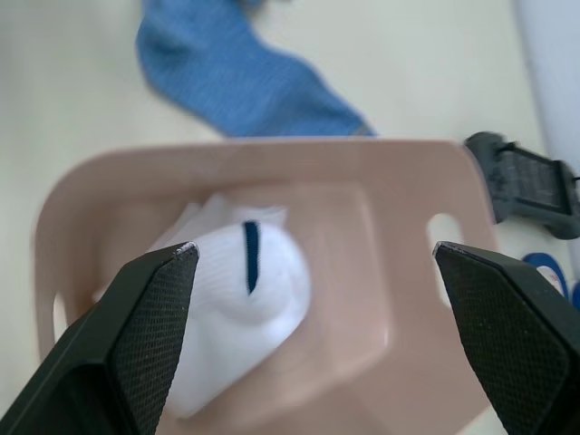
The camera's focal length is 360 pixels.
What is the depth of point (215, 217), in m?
0.22
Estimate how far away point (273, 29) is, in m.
0.28
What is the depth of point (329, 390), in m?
0.24
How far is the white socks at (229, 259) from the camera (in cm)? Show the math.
Physical size ≈ 11.3 cm
Edges: (223, 196), (242, 376)
Size in pixels = √((242 - 223)² + (376 - 196)²) = 181 px
Distance from the camera = focal length × physical size / size in pixels = 360 × 11.3 / 181 = 22.5 cm
